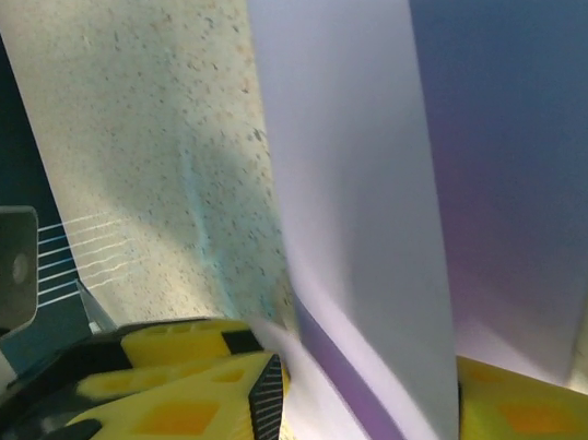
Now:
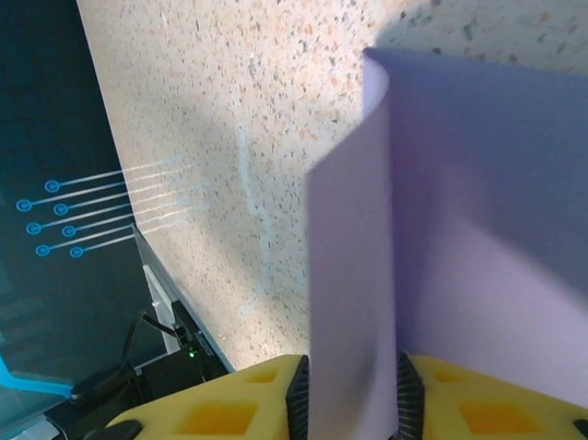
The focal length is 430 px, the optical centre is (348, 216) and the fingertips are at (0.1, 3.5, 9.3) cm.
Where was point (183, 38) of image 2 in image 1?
[105, 55]
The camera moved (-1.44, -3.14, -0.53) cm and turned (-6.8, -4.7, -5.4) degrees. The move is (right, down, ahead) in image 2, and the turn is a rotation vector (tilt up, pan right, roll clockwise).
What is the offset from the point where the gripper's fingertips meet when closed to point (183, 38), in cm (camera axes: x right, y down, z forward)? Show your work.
Same point in image 1: (105, 55)
Lens distortion: small
With the camera's turn undone = (105, 55) rotated by (6.8, 4.7, 5.4) degrees = (156, -19)
Shift in y = -19 - 38 = -57 px
Pixels from centre = -19 - 216 = -235 px
Depth = (focal length * move down - pixels from centre * move ahead) / shift = (430 * (-3.14) - (-235) * (-0.53)) / (-57) = (-1350.2 - 124.55) / (-57) = -1474.75 / (-57) = 25.9 cm
Right of the camera: about -10.1 cm
Down from the camera: about -10.9 cm
From the fingertips = (right, down, depth) - fingertips = (-10.1, -10.9, 25.9) - (0.1, 3.5, 9.3) = (-10.2, -14.4, 16.6) cm
If I closed now, would that point be between the fingertips? no
